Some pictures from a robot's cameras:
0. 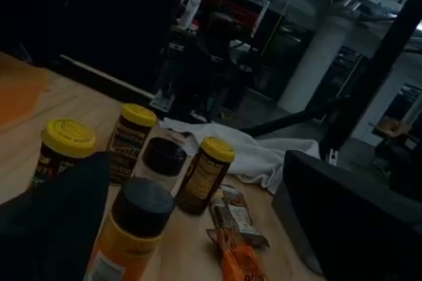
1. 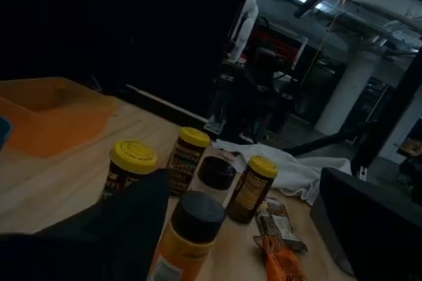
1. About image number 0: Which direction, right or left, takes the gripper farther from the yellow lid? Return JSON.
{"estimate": "right"}
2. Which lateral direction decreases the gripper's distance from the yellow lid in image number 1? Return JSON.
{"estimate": "left"}
